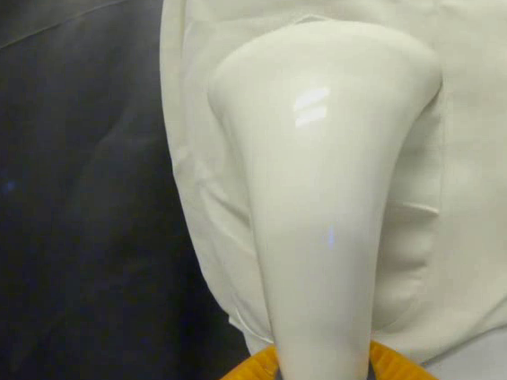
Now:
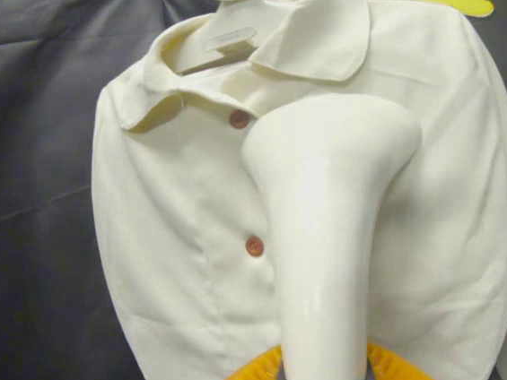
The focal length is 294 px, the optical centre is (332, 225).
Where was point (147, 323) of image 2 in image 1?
[266, 18]
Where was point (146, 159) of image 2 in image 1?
out of view
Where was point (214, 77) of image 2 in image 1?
out of view
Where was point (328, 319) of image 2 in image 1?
moved
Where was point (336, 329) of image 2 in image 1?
moved
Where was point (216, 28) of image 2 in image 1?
out of view
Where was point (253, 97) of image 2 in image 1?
out of view
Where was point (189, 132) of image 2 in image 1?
out of view
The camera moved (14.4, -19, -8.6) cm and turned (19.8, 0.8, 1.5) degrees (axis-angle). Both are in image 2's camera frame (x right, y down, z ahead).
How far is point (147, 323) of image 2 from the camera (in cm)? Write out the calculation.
Same point in image 1: (266, 18)
Lens distortion: too large to triangulate
Depth by eye: about 23.6 cm
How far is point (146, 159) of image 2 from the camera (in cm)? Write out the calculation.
Same point in image 1: out of view, so can't triangulate
Depth by eye: about 21.2 cm
